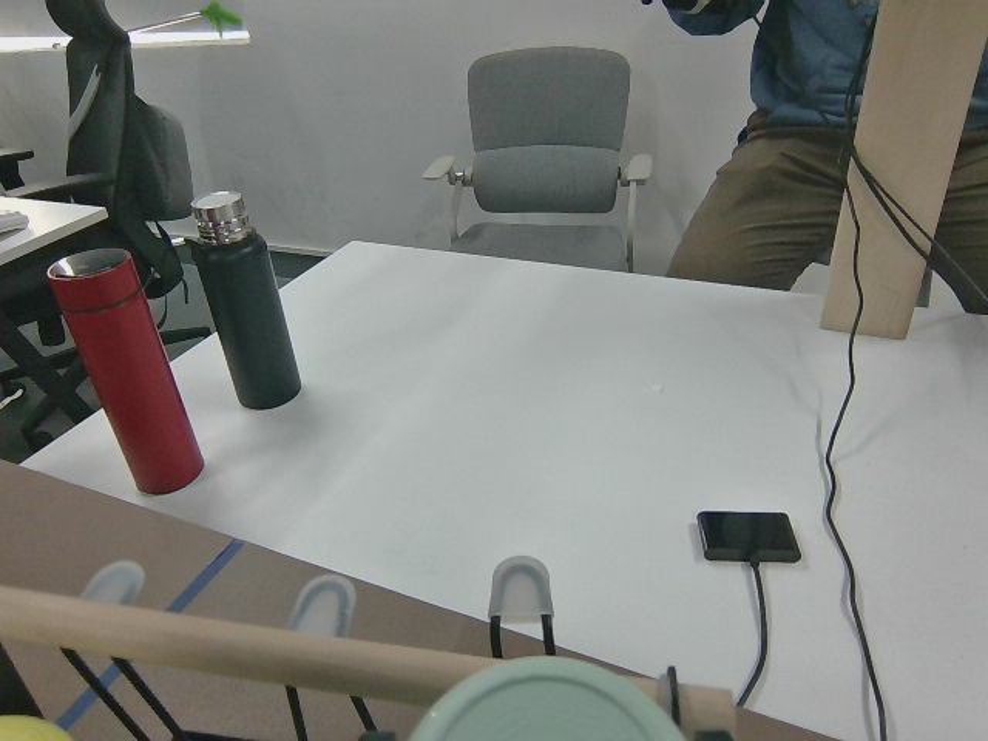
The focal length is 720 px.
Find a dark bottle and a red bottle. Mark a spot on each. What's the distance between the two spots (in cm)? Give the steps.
Dark bottle: pixel (249, 309), depth ≈ 73.3 cm
Red bottle: pixel (125, 372), depth ≈ 61.4 cm
Offset across the image ≈ 9.2 cm
Depth offset = 73.3 - 61.4 = 11.9 cm
Total distance = √(offset across the image² + depth offset²) = √(9.2² + 11.9²) = 15.0 cm
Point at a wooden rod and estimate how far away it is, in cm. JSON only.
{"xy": [311, 656], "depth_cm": 20.4}
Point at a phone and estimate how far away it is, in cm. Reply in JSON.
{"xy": [749, 534], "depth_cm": 57.8}
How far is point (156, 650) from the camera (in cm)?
21.1
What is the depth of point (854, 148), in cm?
76.0
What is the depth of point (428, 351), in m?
0.880
